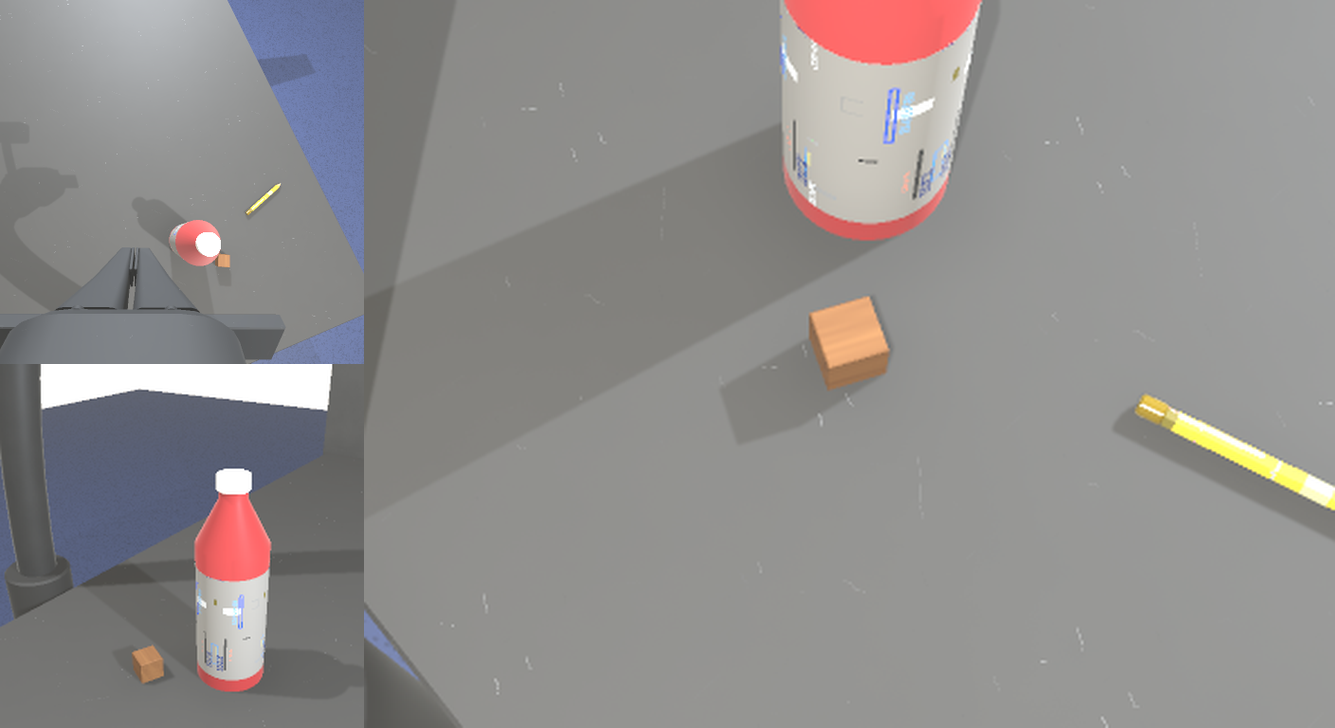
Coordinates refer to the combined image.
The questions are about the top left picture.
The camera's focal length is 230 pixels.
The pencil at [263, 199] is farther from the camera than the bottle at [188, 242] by 8 inches.
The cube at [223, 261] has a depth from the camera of 19 inches.
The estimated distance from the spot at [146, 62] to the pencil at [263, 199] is 17 inches.
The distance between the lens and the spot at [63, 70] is 22 inches.
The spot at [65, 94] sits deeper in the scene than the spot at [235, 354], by 18 inches.
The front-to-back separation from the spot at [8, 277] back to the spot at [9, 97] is 3 inches.
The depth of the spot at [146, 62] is 23 inches.
